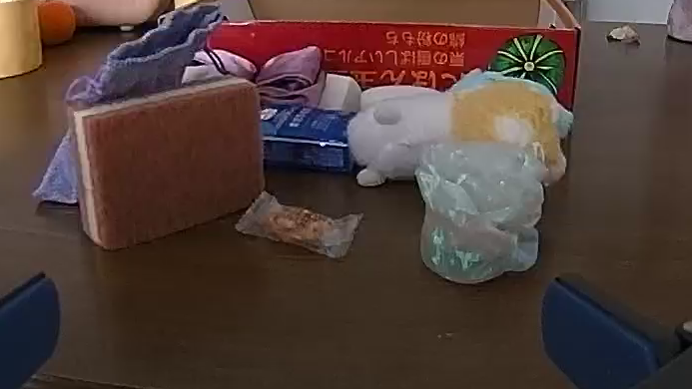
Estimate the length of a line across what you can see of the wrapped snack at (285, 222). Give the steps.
Physical size ≈ 5.9 cm
Edge pixels: (245, 212), (354, 239)
Size in pixels = sqrt((354 - 245)^2 + (239 - 212)^2) = 112 px
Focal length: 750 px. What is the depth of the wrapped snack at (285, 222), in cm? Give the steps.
Depth = focal length * physical size / size in pixels = 750 * 5.9 / 112 = 39.5 cm
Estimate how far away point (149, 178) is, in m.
0.366
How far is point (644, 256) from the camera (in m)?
0.339
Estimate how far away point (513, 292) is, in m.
0.315
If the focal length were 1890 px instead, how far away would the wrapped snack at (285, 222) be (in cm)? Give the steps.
Depth = focal length * physical size / size in pixels = 1890 * 5.9 / 112 = 99.6 cm
